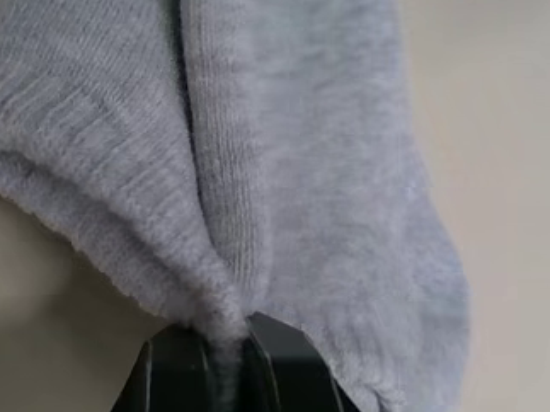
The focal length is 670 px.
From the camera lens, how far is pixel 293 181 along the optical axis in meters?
0.118

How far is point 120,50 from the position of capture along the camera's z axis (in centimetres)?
9.7

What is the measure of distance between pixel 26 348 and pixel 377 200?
7.1 centimetres

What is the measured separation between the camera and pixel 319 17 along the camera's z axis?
134 mm

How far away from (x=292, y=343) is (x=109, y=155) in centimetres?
3.6

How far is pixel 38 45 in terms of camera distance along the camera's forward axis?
0.302ft

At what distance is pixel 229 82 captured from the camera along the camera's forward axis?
107mm

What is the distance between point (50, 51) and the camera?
0.092 metres

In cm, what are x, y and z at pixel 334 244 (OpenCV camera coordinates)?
(1.0, 0.7, 11.9)

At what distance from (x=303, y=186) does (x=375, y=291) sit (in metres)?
0.023

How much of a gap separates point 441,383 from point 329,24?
7.5 cm

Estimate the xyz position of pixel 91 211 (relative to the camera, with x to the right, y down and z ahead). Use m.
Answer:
(-0.026, 0.001, 0.092)

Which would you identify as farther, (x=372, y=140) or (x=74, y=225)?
(x=372, y=140)

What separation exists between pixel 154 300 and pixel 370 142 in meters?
0.062

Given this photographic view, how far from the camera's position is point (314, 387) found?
7.3 centimetres

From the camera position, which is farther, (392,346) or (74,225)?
(392,346)

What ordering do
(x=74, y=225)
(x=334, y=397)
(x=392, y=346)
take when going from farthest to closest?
(x=392, y=346)
(x=74, y=225)
(x=334, y=397)

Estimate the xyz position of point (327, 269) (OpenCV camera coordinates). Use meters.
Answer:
(0.009, 0.011, 0.116)

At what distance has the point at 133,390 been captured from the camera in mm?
70

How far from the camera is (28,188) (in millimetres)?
93

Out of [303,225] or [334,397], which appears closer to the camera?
[334,397]

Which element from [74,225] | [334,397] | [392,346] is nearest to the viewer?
[334,397]

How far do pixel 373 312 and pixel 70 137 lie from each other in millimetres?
61
